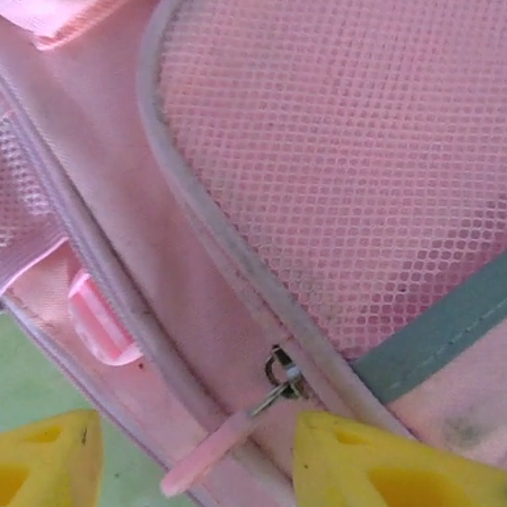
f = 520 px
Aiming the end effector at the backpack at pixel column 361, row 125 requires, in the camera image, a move up.
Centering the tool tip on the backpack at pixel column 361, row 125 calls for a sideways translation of 0.033 metres to the right.
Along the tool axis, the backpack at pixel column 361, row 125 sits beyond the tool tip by 0.035 metres.
